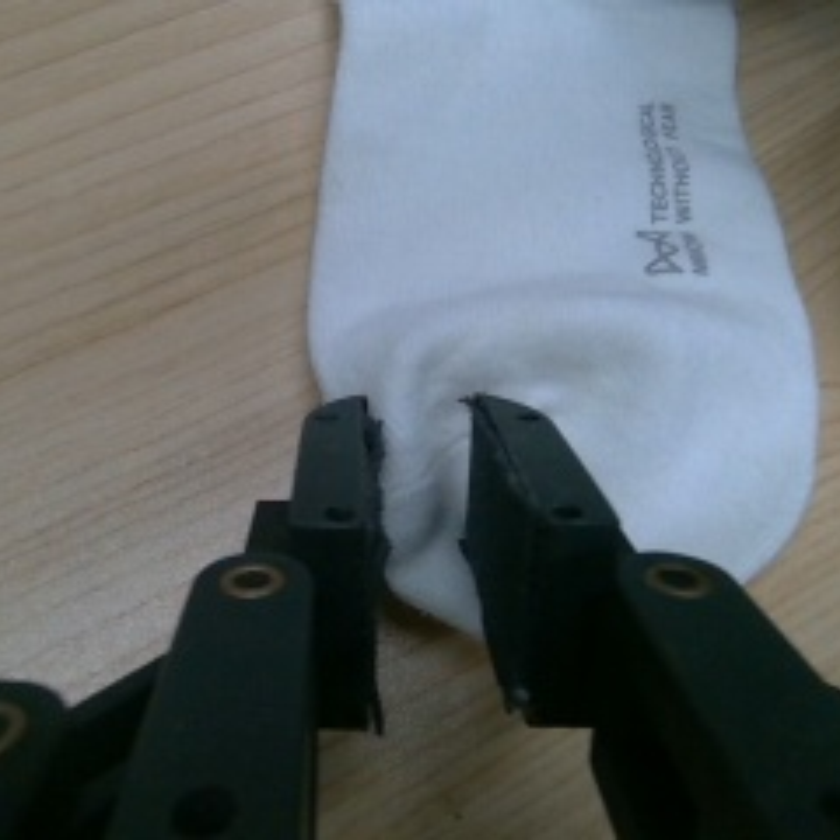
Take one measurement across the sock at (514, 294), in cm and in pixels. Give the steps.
Physical size ≈ 8.2 cm
Edges: (308, 338), (781, 239)
Apparent size = √((781 − 308)² + (338 − 239)²) = 483 px
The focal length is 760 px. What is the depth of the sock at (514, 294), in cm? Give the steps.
Depth = focal length × physical size ÷ apparent size = 760 × 8.2 ÷ 483 = 12.9 cm
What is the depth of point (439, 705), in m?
0.103
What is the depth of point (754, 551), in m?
0.093
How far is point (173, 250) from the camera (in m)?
0.132
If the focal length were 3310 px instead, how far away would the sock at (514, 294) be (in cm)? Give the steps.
Depth = focal length × physical size ÷ apparent size = 3310 × 8.2 ÷ 483 = 56.2 cm
